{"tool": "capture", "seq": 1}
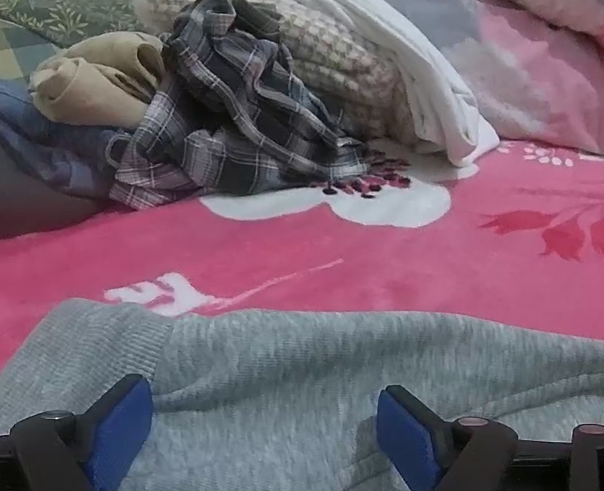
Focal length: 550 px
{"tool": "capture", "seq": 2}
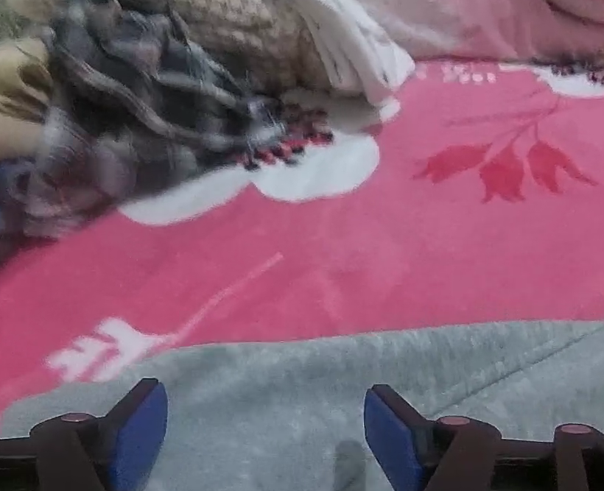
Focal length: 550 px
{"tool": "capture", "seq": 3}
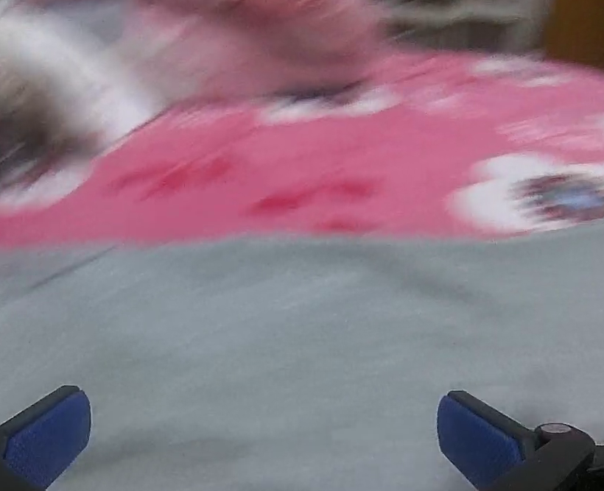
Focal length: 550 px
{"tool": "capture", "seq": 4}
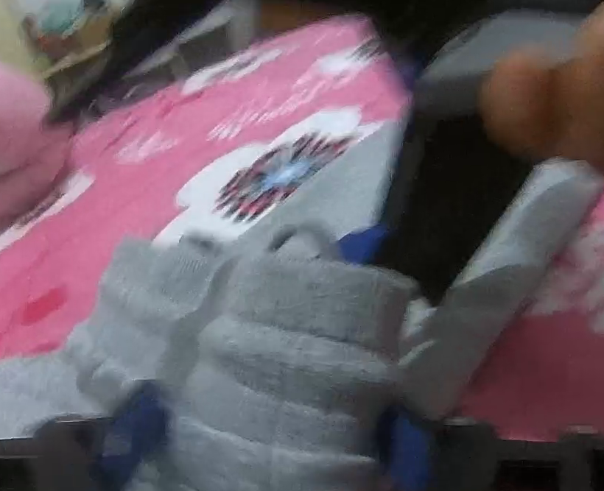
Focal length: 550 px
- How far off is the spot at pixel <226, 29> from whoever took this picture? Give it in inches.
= 84.2
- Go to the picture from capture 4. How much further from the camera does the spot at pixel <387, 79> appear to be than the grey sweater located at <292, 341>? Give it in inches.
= 19.6
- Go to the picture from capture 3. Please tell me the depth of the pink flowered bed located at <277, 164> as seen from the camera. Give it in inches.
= 21.8
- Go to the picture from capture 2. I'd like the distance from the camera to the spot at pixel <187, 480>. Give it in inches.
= 5.9
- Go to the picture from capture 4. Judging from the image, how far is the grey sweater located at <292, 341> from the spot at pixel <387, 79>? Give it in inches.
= 21.8
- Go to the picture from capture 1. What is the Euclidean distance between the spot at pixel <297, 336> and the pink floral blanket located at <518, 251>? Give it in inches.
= 9.7
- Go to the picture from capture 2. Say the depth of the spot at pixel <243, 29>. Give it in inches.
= 16.4
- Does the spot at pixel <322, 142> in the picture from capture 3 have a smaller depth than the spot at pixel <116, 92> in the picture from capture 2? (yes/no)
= no
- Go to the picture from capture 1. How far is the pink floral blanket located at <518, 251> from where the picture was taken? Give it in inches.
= 13.9
